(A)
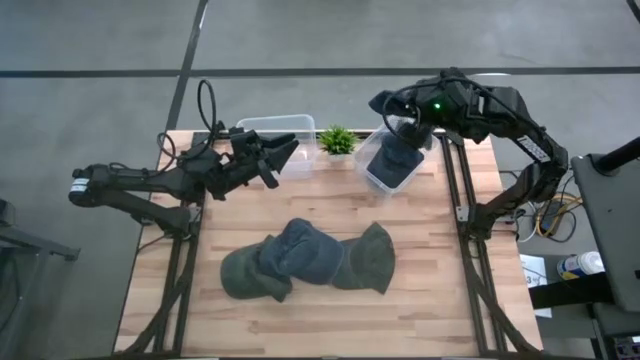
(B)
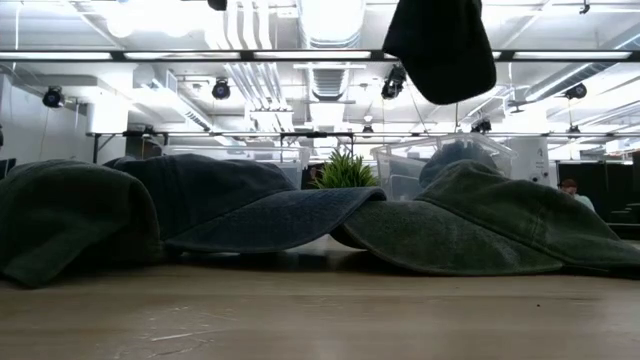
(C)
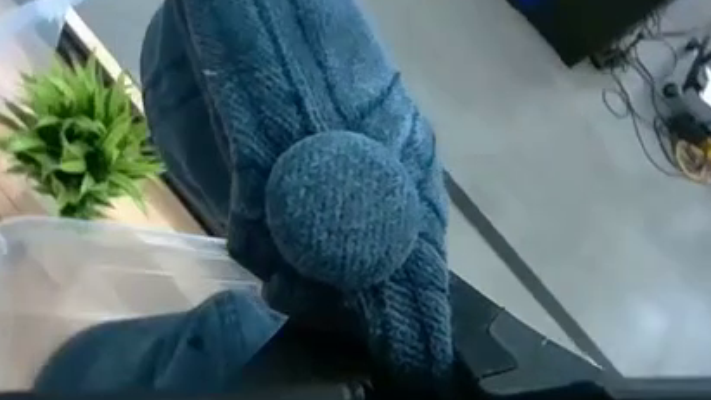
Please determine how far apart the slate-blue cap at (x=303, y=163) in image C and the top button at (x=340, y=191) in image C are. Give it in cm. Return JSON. {"value_cm": 0.6}
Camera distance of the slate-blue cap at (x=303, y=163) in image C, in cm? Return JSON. {"value_cm": 7.1}
